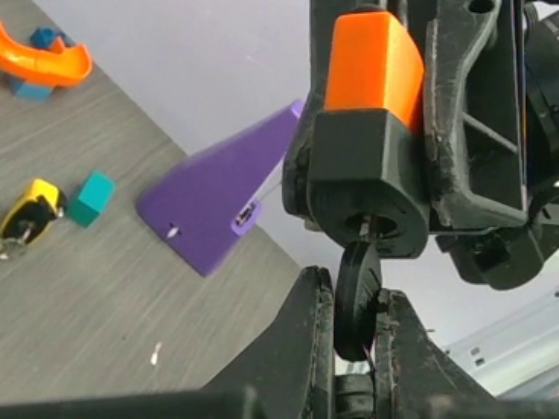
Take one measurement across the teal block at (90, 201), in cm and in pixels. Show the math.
Physical size ≈ 5.2 cm
Opposite edges: (77, 221), (107, 177)
Size in pixels = sqrt((107 - 77)^2 + (221 - 177)^2) = 53 px
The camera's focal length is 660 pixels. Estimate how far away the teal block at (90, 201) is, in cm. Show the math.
Distance = focal length * physical size / size in pixels = 660 * 5.2 / 53 = 64.8 cm
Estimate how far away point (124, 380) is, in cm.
55.1
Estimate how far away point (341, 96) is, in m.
0.14
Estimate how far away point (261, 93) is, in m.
0.83
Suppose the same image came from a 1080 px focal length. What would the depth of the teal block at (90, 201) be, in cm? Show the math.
Distance = focal length * physical size / size in pixels = 1080 * 5.2 / 53 = 106.0 cm
